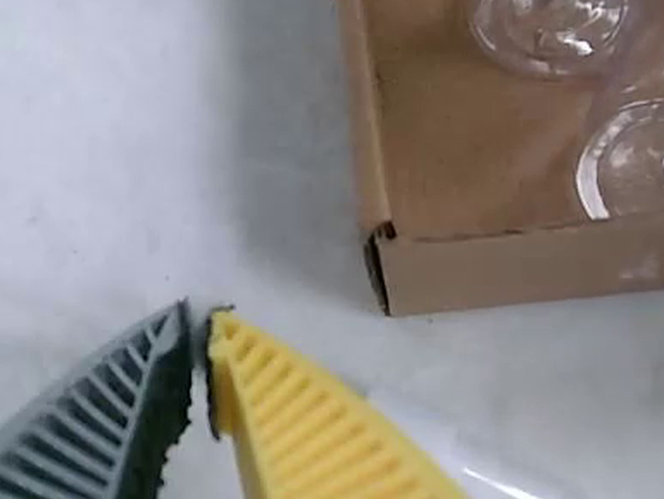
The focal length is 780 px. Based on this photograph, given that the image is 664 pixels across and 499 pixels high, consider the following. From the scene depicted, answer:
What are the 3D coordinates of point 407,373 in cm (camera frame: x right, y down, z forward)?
(1.6, 2.6, 16.7)

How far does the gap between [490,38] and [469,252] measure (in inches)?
3.12

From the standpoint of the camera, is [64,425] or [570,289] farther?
[570,289]

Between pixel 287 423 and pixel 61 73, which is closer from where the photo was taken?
pixel 287 423

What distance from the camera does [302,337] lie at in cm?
17.2

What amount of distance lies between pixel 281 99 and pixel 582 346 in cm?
8.9

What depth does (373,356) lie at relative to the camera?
0.554 feet

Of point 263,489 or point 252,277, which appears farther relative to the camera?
point 252,277

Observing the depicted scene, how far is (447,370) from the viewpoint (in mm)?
166

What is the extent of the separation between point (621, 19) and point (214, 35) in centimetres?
9.9

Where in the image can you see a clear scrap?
(506, 480)

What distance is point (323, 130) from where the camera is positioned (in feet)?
0.621

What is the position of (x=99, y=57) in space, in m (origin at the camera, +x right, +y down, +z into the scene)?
(-0.064, -0.053, 0.206)

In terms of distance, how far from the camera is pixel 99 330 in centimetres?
17.8

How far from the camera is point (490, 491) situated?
0.156m

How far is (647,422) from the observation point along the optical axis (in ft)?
0.520

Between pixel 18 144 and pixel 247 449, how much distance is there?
131mm

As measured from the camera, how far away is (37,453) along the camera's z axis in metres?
0.096
